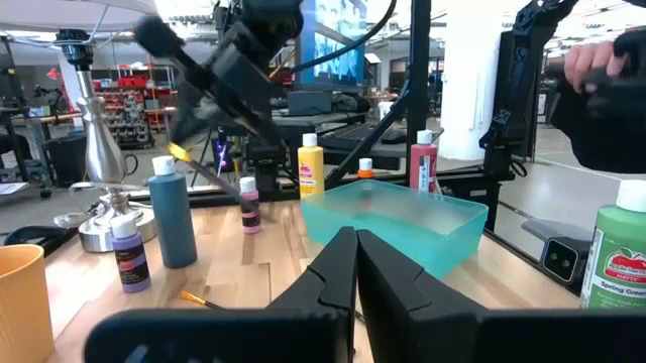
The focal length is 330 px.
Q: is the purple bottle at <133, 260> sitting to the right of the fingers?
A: Nope
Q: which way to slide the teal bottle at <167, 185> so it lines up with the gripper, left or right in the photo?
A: Right
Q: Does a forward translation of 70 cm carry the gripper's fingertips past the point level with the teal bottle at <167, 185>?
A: Yep
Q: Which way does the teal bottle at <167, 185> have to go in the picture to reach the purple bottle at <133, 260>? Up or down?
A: Down
